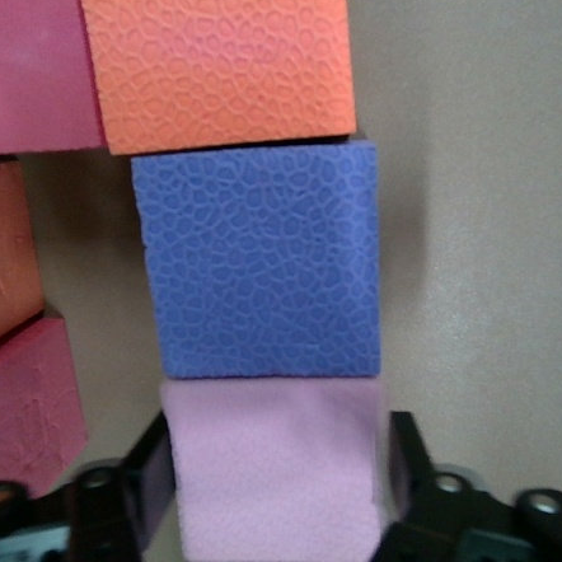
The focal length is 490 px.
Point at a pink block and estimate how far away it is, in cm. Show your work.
Pixel: (275, 472)
Edges: (174, 469), (385, 469)
Apparent size = 385 - 174 = 211 px
True size ≈ 5.9 cm
Distance = focal length * true size / apparent size = 490 * 5.9 / 211 = 13.7 cm
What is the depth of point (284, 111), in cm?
11.0
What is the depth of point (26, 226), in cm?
18.3
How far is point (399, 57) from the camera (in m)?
0.16
